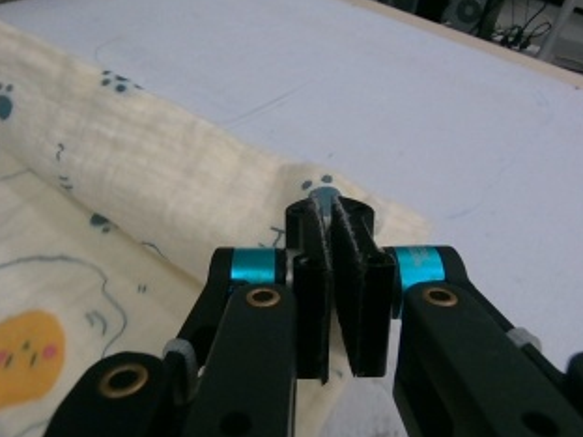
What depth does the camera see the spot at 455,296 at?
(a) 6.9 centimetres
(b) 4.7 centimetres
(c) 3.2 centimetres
a
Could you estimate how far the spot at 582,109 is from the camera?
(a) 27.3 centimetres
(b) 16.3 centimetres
a
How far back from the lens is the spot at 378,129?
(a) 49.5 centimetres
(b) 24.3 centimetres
b
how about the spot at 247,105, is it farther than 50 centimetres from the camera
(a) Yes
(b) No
b
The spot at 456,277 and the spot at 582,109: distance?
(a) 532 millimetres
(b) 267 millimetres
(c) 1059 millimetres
b
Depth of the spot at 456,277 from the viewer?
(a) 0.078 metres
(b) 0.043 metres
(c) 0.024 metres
a
